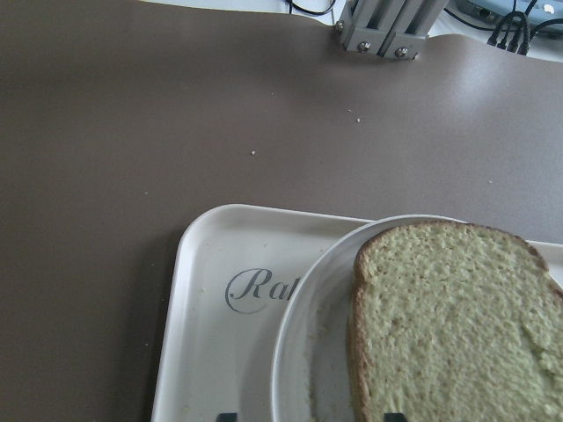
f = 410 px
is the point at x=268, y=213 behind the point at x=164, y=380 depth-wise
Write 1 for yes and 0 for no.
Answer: 1
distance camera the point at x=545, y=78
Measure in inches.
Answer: 17.5
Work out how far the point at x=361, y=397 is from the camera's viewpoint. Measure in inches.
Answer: 7.3
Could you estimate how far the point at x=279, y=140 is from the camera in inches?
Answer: 12.7
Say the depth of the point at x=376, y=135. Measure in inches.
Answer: 13.7
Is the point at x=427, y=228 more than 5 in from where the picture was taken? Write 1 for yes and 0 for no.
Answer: 1
